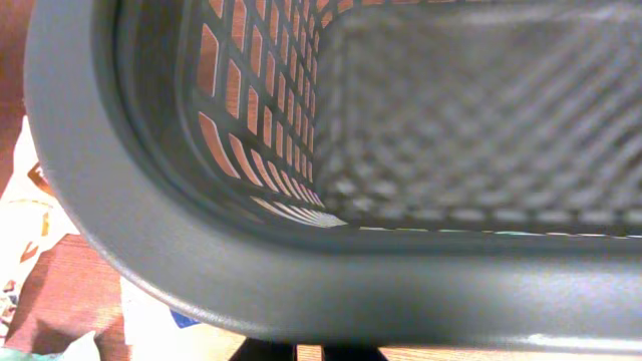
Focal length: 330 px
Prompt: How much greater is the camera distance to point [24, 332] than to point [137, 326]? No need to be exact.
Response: It's 5 cm farther away.

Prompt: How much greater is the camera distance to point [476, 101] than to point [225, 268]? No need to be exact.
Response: It's 26 cm farther away.

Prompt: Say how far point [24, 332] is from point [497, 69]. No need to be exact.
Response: My estimate is 56 cm.

